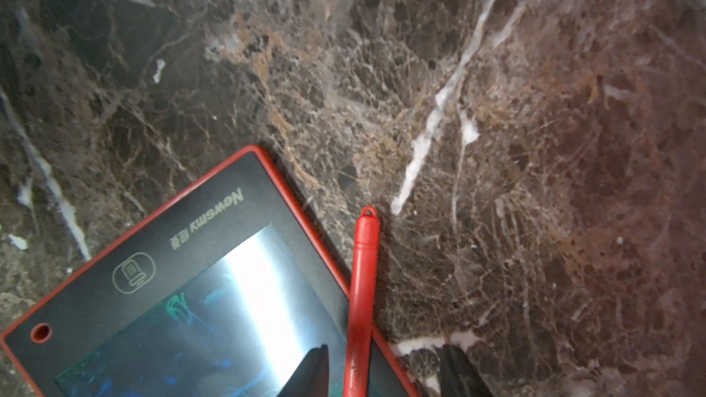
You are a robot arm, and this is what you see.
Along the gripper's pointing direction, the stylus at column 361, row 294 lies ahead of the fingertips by 1.7cm.
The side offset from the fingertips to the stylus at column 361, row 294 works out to 0.8cm to the left.
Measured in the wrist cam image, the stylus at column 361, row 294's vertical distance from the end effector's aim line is 1.3cm up.
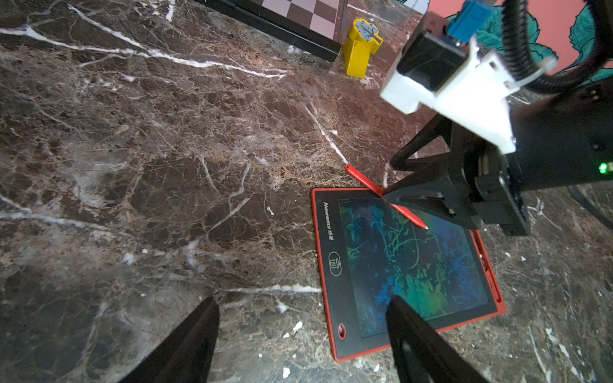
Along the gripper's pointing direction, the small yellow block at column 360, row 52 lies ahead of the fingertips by 28.1cm.
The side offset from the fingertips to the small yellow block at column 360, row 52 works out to 8.2cm to the right.
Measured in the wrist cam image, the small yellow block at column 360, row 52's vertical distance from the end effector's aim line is 10.8cm up.
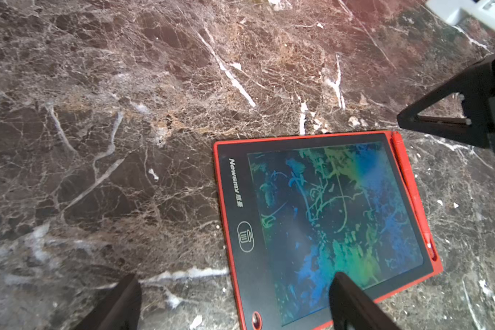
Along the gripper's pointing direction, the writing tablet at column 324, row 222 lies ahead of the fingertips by 9.8cm.
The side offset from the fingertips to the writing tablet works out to 7.8cm to the right.
